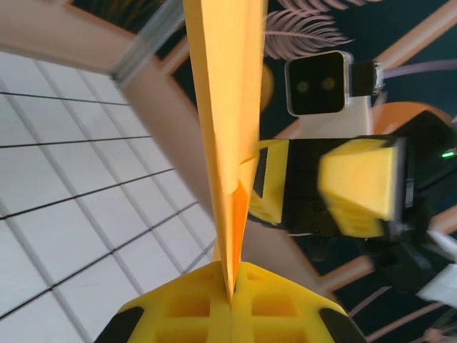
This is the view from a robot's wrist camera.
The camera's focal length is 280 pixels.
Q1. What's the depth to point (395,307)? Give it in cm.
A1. Approximately 65.8 cm

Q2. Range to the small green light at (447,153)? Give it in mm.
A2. Approximately 227 mm

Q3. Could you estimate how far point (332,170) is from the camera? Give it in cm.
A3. Approximately 12.3 cm

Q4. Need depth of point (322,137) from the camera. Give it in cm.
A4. Approximately 21.9 cm

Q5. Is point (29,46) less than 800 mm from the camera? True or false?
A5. True

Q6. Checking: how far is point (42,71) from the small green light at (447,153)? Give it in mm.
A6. Approximately 640 mm

